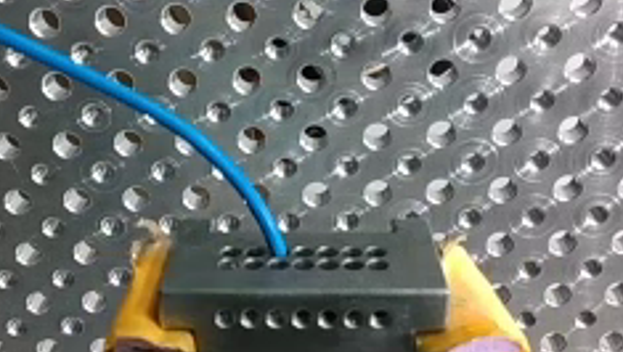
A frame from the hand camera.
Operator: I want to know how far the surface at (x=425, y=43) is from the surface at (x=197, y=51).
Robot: The distance from the surface at (x=425, y=43) to the surface at (x=197, y=51) is 6.9 cm.
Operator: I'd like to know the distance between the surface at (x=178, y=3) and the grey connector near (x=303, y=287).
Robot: A string stretched from the surface at (x=178, y=3) to the grey connector near (x=303, y=287) would measure 14.1 cm.
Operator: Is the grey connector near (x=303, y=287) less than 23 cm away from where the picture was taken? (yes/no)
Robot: yes
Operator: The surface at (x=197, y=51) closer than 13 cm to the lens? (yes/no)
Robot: no
